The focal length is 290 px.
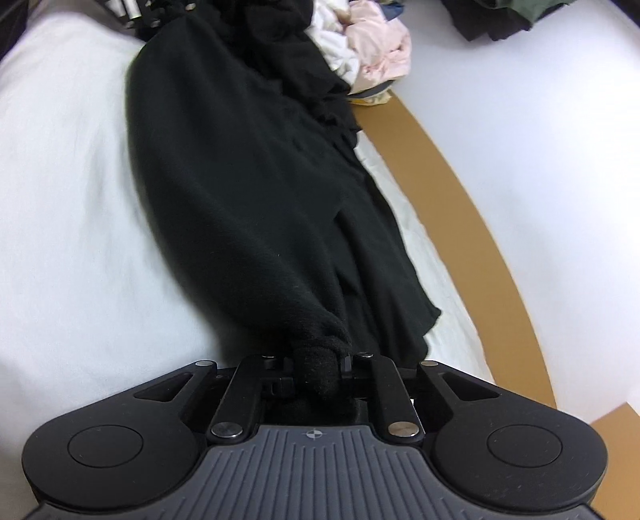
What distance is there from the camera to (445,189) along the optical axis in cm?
82.8

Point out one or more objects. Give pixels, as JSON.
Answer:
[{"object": "white sheet", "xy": [60, 199]}, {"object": "tan band", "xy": [459, 208]}]

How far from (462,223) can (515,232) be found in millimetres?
199

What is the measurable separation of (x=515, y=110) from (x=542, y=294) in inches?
25.01

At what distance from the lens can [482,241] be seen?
32.13 inches

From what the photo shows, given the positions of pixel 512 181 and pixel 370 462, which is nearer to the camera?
pixel 370 462

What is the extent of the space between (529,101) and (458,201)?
0.486m

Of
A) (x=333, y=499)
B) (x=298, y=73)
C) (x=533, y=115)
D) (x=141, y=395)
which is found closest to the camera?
(x=333, y=499)

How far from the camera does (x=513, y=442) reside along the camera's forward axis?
0.044m

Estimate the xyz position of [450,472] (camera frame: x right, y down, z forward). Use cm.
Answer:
(2.5, 3.8, 4.2)

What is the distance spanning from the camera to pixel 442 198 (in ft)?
2.744

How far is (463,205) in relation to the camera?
81.7cm

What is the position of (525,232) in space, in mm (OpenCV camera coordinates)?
(678, -137, 776)

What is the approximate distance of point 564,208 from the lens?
69.6cm

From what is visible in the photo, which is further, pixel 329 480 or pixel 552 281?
pixel 552 281

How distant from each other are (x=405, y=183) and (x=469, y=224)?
0.245 m

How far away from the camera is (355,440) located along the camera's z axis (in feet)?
0.175

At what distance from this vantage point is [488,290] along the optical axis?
83.7 cm
